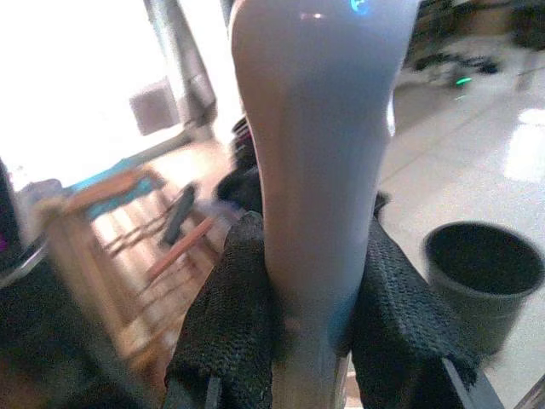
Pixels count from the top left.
Could you estimate how far the spot at <361, 227> is from the camera? Use cm. Just the number.
Answer: 5.9
In the actual world, the spot at <361, 227> is how far from the spot at <230, 300>? Use cm. Just the number.
Answer: 2.6
Would you say the spot at <101, 208> is behind the spot at <230, 300>, depth-wise, from the camera's view? (yes/no)
Answer: Yes.
How much is the distance from the spot at <301, 308> to the spot at <101, 208>? Use cm. Just the number.
Answer: 83.8
how far apart the spot at <181, 210> and the spot at <15, 290>
Use cm. Just the number.
Answer: 38.8
Depth estimate for the spot at <305, 320>, please. Use cm. Just the number.
Answer: 6.7
Distance of the spot at <181, 210> from the lens? Use cm. Just the number.
Answer: 66.8
how far away is the spot at <301, 308> from the camera in this shot
Use cm. Just the number.
Answer: 6.6
